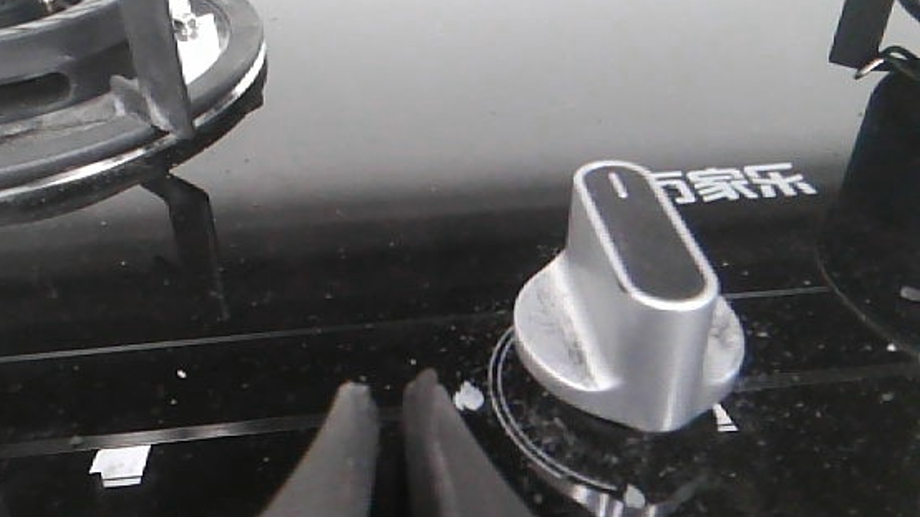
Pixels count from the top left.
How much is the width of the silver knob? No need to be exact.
40 mm
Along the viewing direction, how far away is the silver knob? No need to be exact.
140 mm
